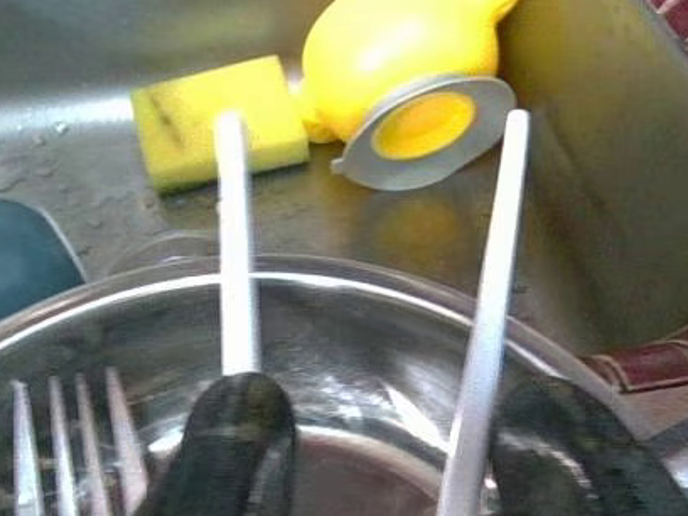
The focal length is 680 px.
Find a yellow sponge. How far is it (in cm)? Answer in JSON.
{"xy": [176, 112], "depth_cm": 39.0}
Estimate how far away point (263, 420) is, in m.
0.09
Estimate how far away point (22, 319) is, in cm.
13.6
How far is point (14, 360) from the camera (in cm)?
13.3
